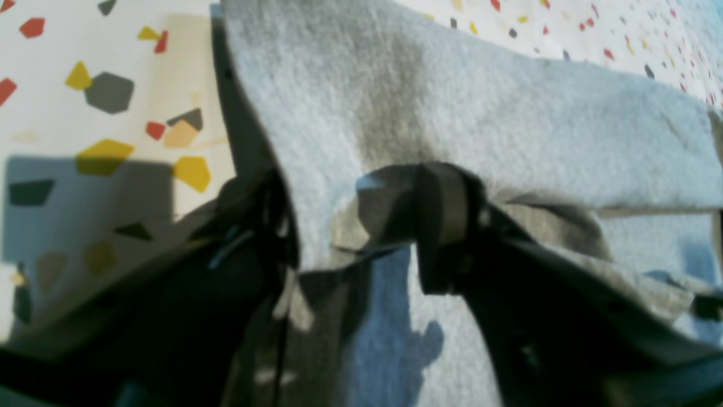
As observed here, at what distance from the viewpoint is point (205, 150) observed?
11.2 centimetres

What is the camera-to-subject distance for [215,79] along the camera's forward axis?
0.12 meters

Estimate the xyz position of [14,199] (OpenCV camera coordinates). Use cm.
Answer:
(-10.1, -0.2, 8.5)

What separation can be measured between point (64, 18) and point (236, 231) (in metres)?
0.10

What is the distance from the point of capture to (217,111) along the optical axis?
0.11m

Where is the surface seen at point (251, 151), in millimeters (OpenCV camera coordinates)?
(-42, -20, 112)

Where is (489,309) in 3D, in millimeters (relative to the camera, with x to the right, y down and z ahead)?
(33, 27, 82)

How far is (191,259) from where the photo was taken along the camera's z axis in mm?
66

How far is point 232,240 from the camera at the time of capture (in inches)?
2.97

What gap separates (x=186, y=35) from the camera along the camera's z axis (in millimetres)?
115

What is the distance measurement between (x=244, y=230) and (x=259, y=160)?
0.136 feet

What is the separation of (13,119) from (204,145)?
0.166 feet

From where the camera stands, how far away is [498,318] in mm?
79

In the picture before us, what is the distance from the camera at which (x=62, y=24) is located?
0.320 ft

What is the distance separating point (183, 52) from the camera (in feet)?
0.37
